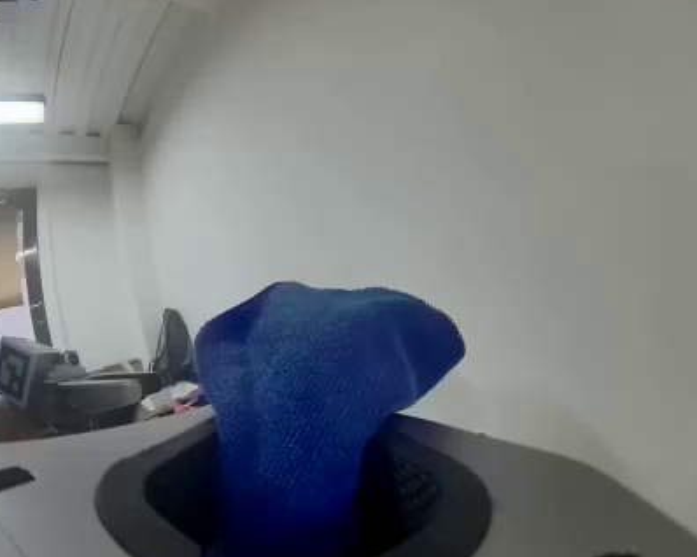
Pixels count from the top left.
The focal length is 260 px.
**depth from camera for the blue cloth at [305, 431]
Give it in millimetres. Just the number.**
71

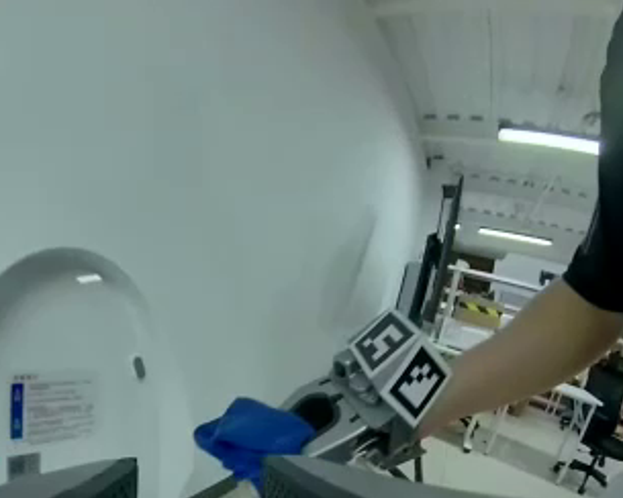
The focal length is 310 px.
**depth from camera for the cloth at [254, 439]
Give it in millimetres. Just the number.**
233

